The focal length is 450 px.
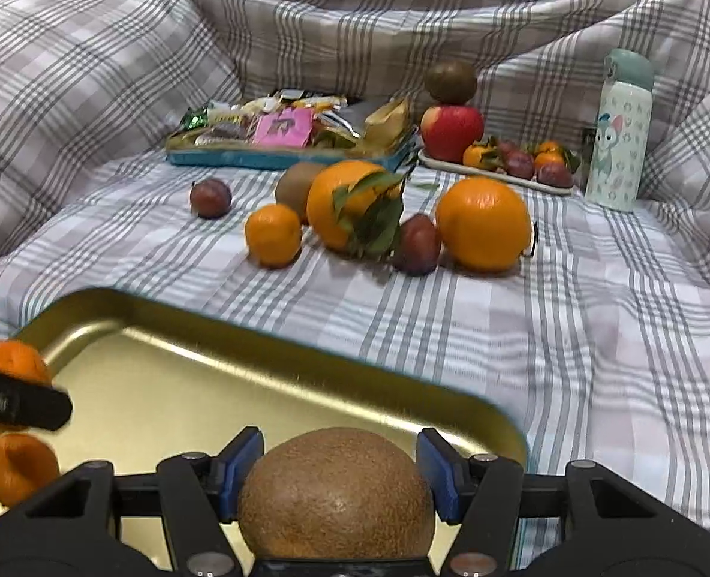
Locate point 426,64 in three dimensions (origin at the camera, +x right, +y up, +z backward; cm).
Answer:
(10.1, 31.7, -57.0)

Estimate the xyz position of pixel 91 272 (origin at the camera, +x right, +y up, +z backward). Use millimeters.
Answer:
(-219, 17, -328)

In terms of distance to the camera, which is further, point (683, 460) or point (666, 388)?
point (666, 388)

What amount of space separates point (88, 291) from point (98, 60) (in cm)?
37.6

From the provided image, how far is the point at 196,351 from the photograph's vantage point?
0.27m

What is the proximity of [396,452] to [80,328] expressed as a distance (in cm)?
26.8

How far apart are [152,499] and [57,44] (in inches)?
23.50

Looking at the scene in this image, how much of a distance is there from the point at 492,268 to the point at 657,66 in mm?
396

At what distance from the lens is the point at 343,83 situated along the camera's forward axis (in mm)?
636

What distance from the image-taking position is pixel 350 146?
0.48 meters

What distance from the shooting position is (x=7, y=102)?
358 mm

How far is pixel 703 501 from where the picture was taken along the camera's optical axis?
169 mm

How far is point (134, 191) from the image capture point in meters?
0.46

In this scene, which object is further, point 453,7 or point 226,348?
point 453,7

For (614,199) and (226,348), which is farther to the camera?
(614,199)

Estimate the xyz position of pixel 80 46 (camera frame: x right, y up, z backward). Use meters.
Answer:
(-0.349, 0.324, -0.438)

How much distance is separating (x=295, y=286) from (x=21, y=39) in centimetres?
49.8

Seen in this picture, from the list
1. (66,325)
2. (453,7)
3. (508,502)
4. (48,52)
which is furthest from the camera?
(453,7)

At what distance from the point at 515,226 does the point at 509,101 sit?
0.33 metres

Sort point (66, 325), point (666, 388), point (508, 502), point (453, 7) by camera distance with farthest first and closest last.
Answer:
point (453, 7), point (66, 325), point (666, 388), point (508, 502)

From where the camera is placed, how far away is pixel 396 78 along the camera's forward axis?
0.61m

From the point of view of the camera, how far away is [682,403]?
0.721 feet

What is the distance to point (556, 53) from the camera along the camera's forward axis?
0.46 m
